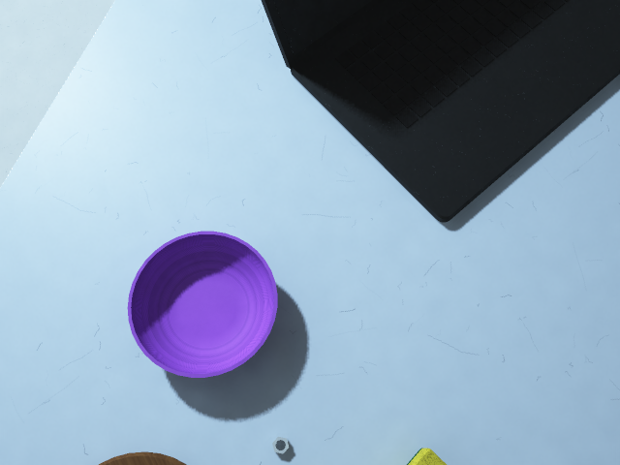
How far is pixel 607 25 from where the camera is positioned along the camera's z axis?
0.65m

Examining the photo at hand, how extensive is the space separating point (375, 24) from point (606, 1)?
263 millimetres

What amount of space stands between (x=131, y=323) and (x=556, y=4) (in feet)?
1.85

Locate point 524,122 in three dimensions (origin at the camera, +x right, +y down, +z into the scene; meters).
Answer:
(0.221, -0.113, 0.605)

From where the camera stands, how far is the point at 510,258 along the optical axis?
56.8cm

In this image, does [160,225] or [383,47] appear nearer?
[160,225]

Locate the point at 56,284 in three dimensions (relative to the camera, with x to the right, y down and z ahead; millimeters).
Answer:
(-240, 49, 557)

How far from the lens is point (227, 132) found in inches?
24.16

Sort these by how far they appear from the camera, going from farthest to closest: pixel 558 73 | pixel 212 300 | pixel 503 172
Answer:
pixel 558 73 → pixel 503 172 → pixel 212 300

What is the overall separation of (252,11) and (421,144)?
0.825ft

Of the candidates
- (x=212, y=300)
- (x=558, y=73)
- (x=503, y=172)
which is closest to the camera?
(x=212, y=300)

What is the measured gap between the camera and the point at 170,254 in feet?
1.79

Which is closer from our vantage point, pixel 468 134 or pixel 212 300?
pixel 212 300

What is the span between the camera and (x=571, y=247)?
57.2 cm

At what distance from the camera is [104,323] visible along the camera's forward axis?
54.5cm

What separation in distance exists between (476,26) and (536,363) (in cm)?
36.3

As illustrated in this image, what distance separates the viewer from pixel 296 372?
530mm

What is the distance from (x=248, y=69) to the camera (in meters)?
0.64

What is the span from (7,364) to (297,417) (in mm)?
267

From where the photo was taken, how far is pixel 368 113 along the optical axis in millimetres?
608

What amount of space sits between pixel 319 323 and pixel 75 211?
26.5 cm

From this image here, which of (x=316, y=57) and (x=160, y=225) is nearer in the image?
(x=160, y=225)

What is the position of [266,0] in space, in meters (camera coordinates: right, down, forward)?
(-0.042, -0.225, 0.571)
